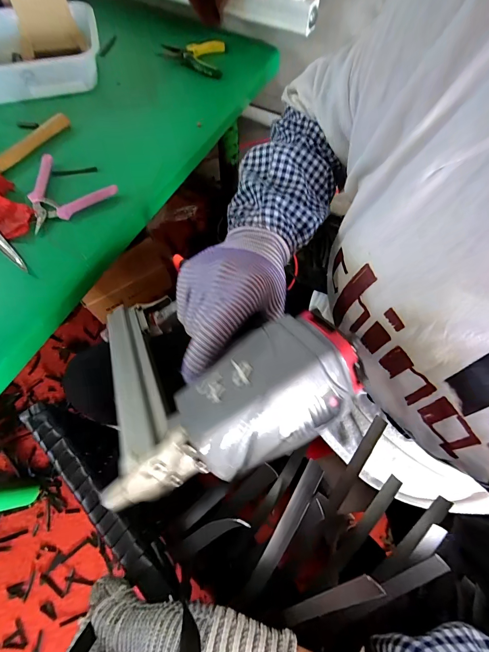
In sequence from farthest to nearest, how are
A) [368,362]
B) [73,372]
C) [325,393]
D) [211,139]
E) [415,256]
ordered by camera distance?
[211,139] > [73,372] > [368,362] > [415,256] > [325,393]

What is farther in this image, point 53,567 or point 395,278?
point 53,567

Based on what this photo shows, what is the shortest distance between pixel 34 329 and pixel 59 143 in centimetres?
34.6

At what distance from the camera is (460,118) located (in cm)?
18.9

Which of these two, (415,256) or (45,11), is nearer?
(415,256)

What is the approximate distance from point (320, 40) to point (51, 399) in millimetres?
1044

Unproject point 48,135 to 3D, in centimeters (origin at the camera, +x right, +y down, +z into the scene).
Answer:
(-33.6, -32.6, 52.5)

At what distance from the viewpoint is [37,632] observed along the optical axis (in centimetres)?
63.4

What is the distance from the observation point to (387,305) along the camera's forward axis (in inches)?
9.57

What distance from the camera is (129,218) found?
49.8cm

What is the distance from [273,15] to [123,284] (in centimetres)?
65.7

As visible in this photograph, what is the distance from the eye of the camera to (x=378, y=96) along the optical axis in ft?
0.81

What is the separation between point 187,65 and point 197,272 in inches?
24.98

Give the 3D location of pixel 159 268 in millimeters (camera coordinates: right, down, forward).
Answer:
(-243, -163, 875)

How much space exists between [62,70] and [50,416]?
606 millimetres

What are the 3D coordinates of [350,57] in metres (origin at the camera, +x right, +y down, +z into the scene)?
(0.095, -0.239, 0.272)

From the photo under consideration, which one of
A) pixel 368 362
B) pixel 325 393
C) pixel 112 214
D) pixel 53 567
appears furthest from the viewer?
pixel 53 567

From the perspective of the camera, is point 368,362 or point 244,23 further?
point 244,23

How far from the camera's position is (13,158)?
1.670 feet

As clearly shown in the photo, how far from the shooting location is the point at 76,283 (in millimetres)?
447

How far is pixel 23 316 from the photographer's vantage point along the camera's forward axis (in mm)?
425

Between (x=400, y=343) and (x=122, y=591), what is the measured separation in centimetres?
25.4

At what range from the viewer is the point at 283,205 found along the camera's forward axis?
0.28 meters
